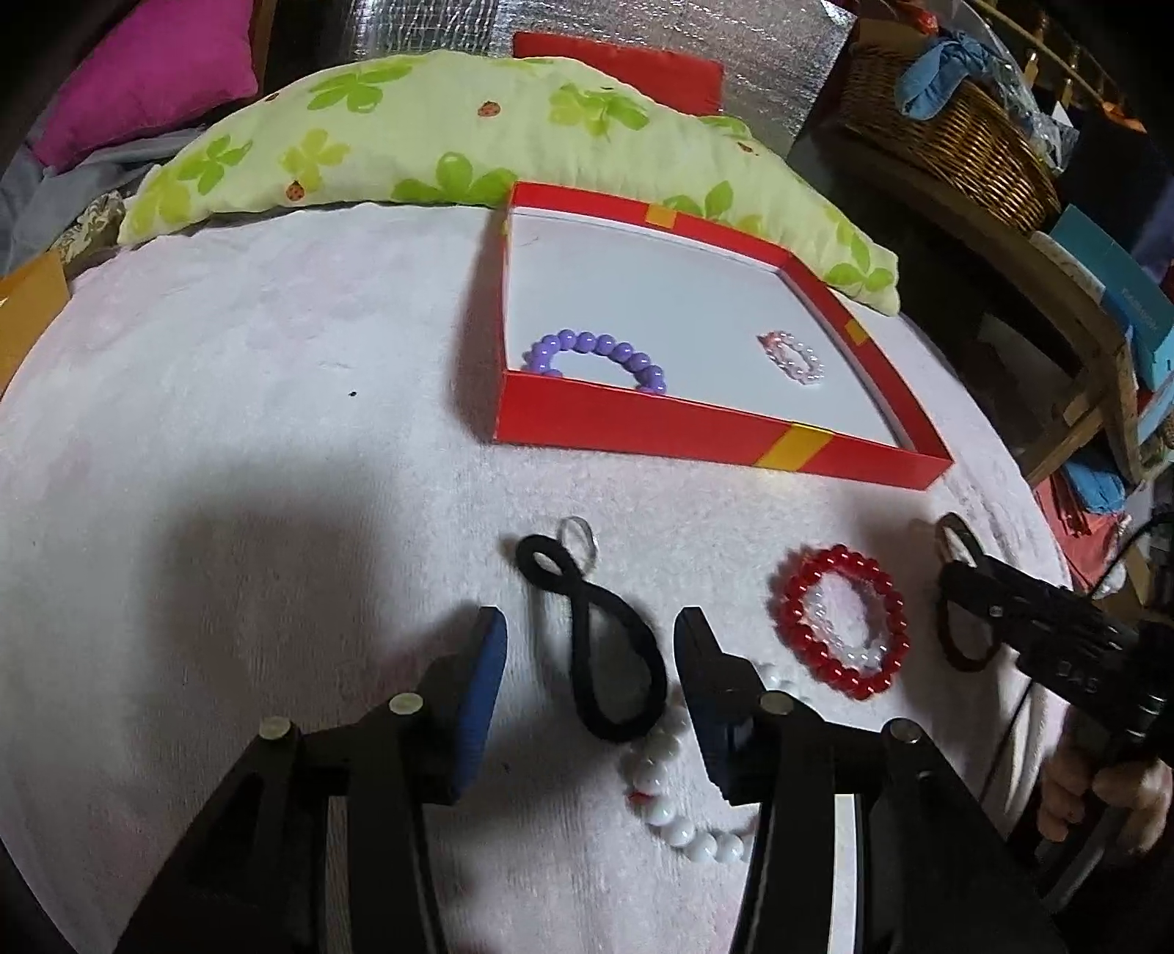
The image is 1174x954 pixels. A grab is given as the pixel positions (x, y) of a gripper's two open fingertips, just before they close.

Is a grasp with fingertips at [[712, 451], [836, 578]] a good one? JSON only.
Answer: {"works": false, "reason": "finger_hits_object"}

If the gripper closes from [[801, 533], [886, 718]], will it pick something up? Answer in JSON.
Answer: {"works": true}

